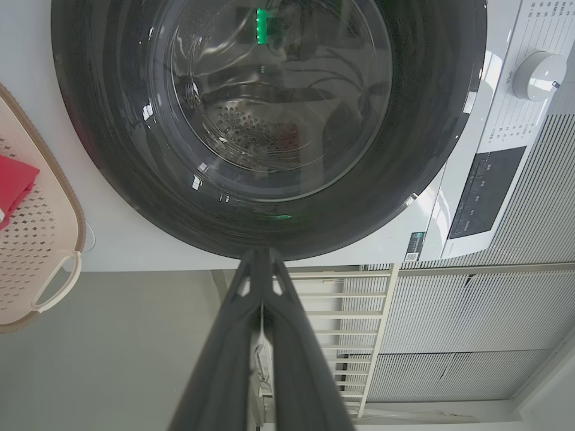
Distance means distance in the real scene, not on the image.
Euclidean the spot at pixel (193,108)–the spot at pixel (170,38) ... 3.6 in.
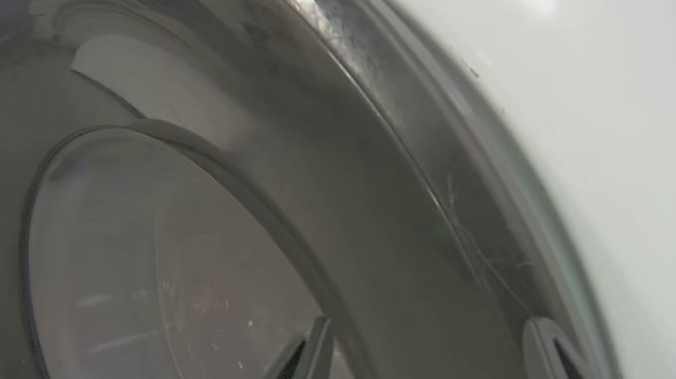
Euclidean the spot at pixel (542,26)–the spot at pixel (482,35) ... 0.8 in.
